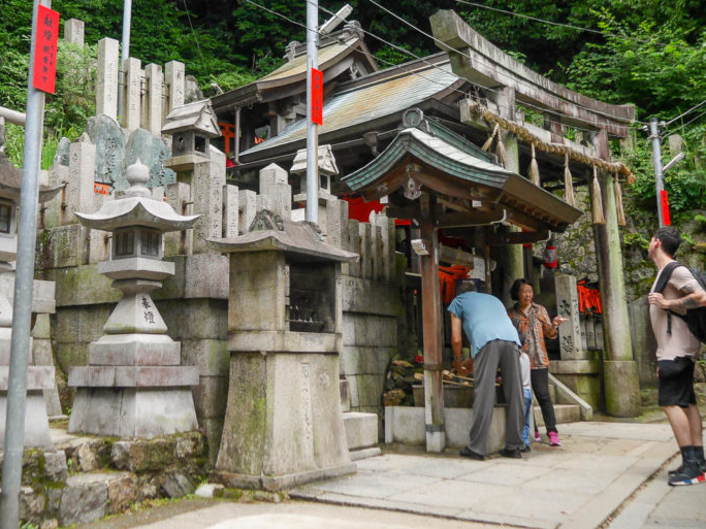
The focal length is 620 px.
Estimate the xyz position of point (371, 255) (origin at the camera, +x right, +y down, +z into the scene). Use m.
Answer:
(0.26, -0.13, 8.97)

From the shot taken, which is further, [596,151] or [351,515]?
[596,151]

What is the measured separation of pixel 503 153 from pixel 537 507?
21.4 feet

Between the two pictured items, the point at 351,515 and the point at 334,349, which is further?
the point at 334,349

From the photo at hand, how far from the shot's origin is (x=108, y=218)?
218 inches

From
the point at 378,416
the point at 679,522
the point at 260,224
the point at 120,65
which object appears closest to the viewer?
the point at 679,522

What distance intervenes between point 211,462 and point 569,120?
944 cm

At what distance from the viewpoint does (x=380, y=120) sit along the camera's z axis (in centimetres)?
1226

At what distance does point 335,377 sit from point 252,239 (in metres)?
1.62

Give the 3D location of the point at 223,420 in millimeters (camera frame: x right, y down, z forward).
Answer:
(-1287, 1548, 6137)

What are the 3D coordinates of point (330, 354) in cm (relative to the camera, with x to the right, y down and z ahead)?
(-22, 89, 616)

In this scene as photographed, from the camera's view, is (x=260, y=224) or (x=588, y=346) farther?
(x=588, y=346)

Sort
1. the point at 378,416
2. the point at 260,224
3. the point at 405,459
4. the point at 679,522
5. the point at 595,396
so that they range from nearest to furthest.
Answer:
the point at 679,522 → the point at 260,224 → the point at 405,459 → the point at 378,416 → the point at 595,396

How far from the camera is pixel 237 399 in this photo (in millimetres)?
5653

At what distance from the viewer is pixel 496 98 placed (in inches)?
408

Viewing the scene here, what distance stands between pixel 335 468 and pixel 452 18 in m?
6.67

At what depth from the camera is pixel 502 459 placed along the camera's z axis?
7107 mm

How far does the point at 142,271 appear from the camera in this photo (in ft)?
18.4

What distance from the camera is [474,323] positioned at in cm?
738

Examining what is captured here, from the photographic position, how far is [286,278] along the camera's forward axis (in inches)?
228

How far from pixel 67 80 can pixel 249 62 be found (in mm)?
10644

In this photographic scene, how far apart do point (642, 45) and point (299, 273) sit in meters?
17.4

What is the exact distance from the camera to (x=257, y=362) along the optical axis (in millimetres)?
5602
